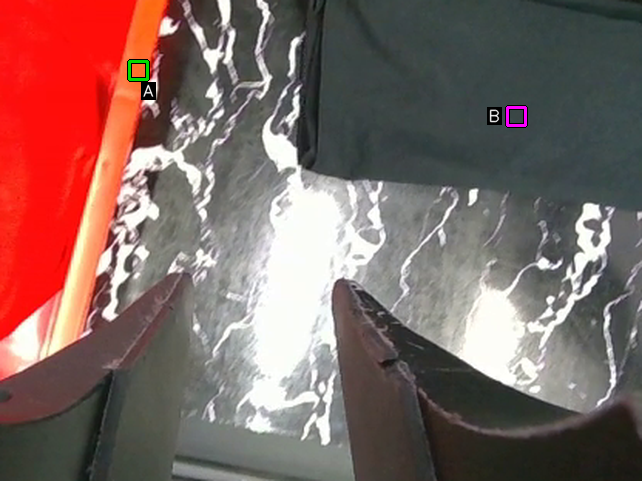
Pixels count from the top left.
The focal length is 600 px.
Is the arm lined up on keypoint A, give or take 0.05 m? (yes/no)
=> no
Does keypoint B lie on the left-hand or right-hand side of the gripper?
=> right
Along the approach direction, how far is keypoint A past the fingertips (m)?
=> 0.151 m
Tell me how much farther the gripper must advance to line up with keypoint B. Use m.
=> 0.219 m
